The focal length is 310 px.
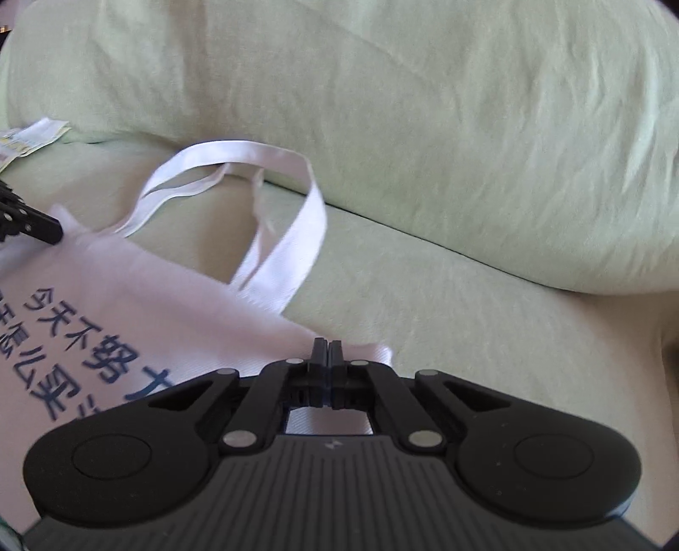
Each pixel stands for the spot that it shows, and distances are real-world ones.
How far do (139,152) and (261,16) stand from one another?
28.2 centimetres

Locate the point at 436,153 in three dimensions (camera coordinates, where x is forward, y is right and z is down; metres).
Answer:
(0.262, 0.094, -0.104)

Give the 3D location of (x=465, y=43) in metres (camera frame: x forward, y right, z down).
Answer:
(0.205, 0.116, -0.196)

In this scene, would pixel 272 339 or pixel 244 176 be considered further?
pixel 244 176

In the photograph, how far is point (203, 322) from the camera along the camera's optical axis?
0.158m

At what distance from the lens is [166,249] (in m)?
0.222

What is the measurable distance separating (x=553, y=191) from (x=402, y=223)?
0.156 meters

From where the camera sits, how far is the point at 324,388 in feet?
0.312

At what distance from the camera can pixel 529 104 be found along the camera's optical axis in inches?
8.31

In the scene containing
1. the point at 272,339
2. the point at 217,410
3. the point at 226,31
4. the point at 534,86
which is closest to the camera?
the point at 217,410

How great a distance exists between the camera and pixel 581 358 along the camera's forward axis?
0.676ft

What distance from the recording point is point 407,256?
0.911 ft

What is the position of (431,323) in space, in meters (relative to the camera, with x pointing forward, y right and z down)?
(0.213, 0.070, 0.037)

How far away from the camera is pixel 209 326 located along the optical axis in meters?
0.156

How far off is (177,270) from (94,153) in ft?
1.348

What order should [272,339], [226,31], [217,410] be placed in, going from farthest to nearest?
1. [226,31]
2. [272,339]
3. [217,410]

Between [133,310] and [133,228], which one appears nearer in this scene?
[133,310]

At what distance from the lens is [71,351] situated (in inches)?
4.88

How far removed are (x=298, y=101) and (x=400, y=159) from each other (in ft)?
0.372

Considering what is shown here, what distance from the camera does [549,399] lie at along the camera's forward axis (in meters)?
0.167

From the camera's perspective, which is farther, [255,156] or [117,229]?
[255,156]

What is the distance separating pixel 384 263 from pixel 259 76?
8.87 inches

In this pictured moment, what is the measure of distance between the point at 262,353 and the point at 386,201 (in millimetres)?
206
